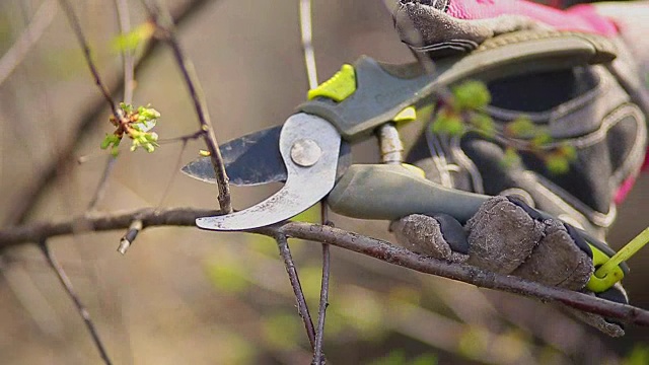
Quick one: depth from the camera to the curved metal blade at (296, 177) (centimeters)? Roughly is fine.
57
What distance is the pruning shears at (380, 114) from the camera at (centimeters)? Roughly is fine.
59
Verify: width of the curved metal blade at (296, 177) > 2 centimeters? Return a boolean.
true
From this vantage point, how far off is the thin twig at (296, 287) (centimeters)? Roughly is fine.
54
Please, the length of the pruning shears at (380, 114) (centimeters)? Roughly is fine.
20
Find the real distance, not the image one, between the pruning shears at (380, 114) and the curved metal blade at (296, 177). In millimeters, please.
51
